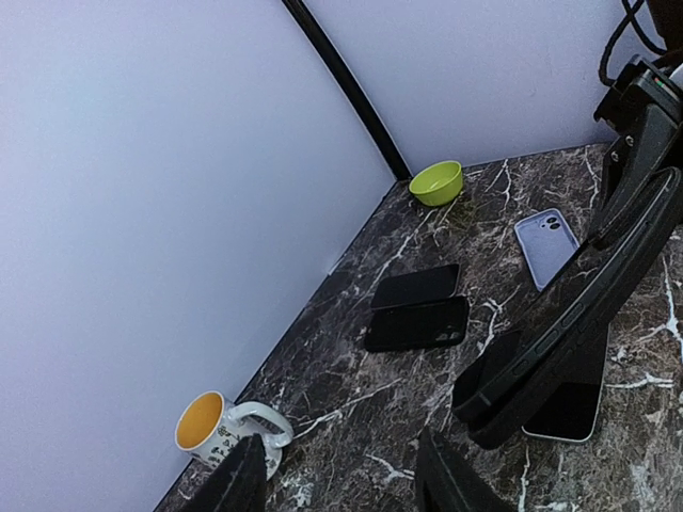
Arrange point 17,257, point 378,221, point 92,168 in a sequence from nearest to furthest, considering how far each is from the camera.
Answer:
point 17,257, point 92,168, point 378,221

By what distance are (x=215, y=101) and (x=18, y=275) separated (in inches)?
17.83

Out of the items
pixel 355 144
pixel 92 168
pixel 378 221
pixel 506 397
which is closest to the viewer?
pixel 506 397

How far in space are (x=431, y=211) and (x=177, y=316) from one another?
0.50m

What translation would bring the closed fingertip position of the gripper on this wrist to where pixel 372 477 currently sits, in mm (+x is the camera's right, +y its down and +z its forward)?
(41, 182, 252)

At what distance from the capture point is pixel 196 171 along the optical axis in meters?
0.59

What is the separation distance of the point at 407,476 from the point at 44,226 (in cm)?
57.4

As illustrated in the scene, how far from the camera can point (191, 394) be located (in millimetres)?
559

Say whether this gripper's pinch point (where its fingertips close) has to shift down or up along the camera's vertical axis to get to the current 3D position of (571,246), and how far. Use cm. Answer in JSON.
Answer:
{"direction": "up", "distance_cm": 6.8}

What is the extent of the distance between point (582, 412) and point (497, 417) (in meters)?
0.23

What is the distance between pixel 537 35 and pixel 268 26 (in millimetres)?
565

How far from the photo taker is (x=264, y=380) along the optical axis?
1.926ft

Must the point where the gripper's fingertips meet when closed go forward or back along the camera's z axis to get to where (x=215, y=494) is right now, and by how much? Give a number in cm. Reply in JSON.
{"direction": "back", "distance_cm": 3.1}

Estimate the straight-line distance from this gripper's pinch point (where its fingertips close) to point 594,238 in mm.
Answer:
148

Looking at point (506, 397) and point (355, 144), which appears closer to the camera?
point (506, 397)

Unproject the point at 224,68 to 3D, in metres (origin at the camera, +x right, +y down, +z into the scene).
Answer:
(-0.212, -0.369, 0.632)

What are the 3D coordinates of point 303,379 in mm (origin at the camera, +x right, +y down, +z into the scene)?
(-44, 185, 534)

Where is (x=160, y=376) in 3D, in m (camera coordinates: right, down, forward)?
(-0.279, 0.192, 0.527)

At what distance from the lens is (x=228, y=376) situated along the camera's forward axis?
609 millimetres

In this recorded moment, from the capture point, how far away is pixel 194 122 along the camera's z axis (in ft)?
1.94

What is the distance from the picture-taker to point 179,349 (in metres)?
0.56

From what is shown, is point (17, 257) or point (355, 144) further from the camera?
point (355, 144)

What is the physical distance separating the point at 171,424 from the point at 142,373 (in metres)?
0.10

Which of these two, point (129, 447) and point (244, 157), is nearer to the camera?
point (129, 447)

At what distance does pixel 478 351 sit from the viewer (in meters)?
0.40

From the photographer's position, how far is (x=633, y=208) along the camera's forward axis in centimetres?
13.2

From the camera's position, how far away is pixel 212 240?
24.03 inches
